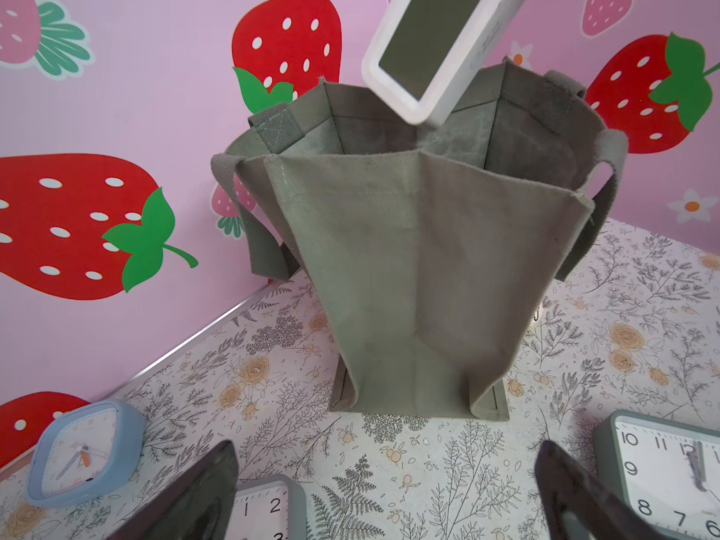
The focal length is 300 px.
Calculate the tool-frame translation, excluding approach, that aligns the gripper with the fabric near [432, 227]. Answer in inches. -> Aligning the claw with the fabric near [432, 227] in the gripper's frame takes 1.0 inches right and 1.1 inches up.
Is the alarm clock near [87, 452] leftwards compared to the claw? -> Yep.
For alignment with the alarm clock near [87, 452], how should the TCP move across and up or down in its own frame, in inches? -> The gripper should go 13.6 inches left and 9.1 inches down.
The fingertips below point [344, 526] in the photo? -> Nope.
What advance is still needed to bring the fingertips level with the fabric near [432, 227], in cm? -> 12.4 centimetres or so.
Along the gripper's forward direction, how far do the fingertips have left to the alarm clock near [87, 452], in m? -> About 0.161 metres along the axis.
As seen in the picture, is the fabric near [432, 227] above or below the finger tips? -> The fabric near [432, 227] appears above the finger tips in the picture.
